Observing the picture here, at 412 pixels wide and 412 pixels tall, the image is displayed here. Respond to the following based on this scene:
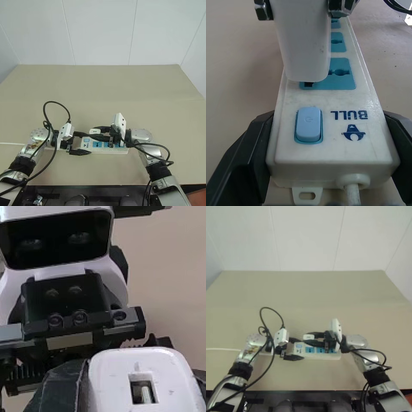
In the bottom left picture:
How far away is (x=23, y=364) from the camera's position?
179 millimetres

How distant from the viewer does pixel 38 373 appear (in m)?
0.180

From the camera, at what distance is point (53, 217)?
139 millimetres

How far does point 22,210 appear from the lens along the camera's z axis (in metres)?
0.137

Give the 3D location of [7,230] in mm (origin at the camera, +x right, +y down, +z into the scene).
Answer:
(-32, -26, 142)

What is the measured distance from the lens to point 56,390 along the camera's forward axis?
0.247 ft

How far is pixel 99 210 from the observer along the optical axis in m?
0.140

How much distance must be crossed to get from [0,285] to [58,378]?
0.127m

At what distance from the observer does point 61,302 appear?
17.1 cm

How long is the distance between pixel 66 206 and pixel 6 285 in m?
0.065

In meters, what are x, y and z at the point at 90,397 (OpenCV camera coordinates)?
(-0.002, 0.017, 0.079)

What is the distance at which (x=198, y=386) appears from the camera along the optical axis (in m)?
0.081

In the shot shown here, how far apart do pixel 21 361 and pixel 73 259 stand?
0.049 m

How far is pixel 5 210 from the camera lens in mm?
137

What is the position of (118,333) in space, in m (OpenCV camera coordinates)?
(0.006, 0.010, 0.173)
